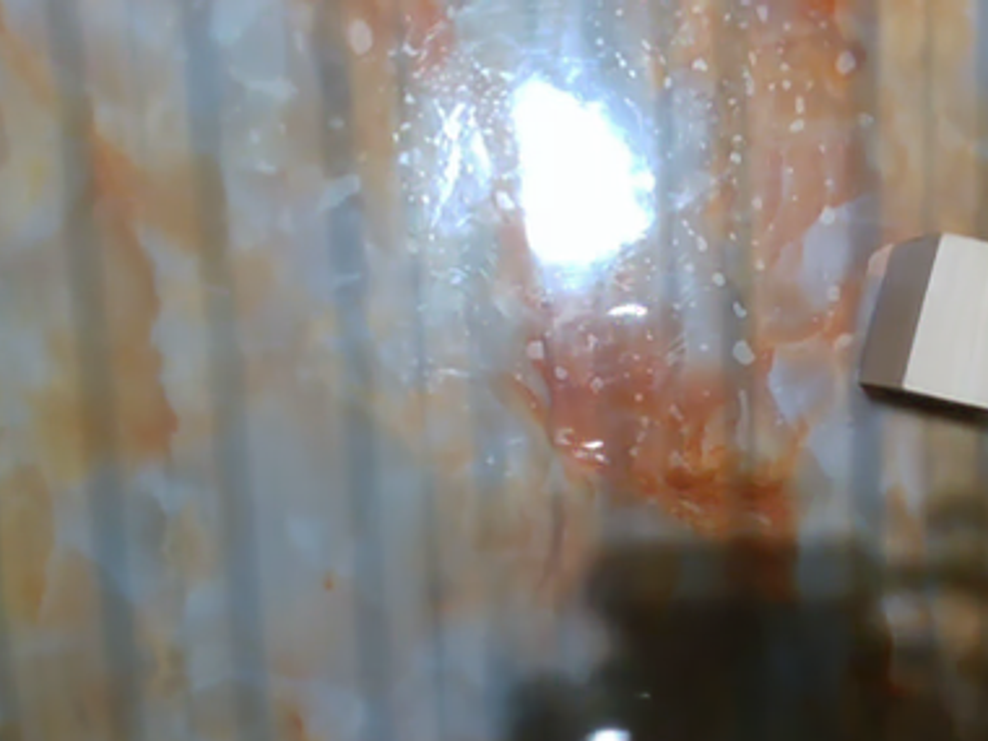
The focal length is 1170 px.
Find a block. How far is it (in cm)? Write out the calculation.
Position in the image: (973, 300)
Opposite edges: (950, 402), (985, 242)
Apparent span = √((985 - 950)² + (402 - 242)²) = 164 px
Physical span ≈ 5.1 cm
Depth = focal length × physical span / apparent span = 1170 × 5.1 / 164 = 36.4 cm
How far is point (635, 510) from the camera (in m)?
0.425
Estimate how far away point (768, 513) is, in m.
0.426
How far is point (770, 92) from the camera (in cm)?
40.9
